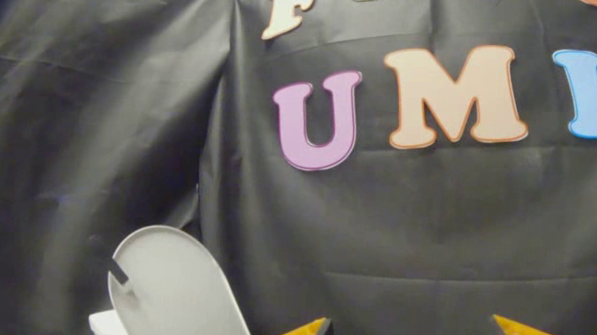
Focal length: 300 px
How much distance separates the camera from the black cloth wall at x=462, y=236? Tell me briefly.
Looks like 0.505 m.

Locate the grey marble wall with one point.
This photo doesn't show any grey marble wall.

